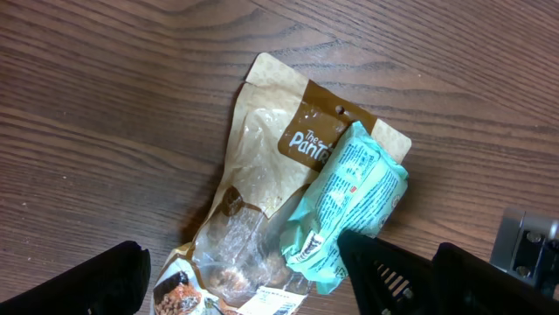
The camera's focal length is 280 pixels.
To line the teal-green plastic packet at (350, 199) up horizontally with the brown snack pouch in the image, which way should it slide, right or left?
left
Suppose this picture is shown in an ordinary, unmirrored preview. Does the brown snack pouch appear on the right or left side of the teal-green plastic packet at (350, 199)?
left
